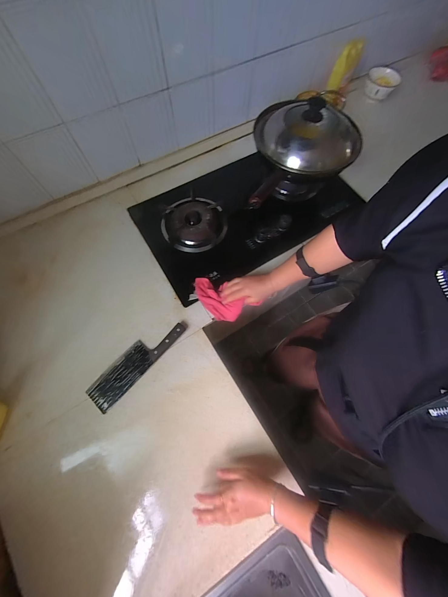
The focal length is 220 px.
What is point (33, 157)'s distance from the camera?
599 millimetres

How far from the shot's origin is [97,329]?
2.079 feet

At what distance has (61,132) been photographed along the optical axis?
58.6 cm

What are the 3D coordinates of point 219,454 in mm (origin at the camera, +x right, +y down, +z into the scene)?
(-10, 373, 531)

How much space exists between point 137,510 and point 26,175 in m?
0.899

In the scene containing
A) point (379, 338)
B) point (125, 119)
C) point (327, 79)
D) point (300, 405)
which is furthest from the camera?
point (300, 405)

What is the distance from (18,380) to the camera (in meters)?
0.575

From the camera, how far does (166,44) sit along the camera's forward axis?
2.245 ft

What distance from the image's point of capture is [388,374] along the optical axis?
0.234 metres

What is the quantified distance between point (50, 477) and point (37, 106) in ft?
2.830

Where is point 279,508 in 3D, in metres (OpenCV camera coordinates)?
(0.102, 0.387, 0.409)

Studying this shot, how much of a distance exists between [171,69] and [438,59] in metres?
1.154

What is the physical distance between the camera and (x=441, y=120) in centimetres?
98.7

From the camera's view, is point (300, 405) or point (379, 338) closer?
point (379, 338)

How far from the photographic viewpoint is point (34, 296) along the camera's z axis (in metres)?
0.652

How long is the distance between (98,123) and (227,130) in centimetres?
45.9

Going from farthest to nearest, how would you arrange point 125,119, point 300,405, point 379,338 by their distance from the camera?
point 300,405
point 125,119
point 379,338

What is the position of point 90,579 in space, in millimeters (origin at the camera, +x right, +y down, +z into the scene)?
(-274, 577, 455)

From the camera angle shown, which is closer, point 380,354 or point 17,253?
point 380,354

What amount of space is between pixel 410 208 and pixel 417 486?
265mm

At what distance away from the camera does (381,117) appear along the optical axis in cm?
103.8

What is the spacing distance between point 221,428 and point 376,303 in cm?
47.3

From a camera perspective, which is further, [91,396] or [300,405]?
[300,405]
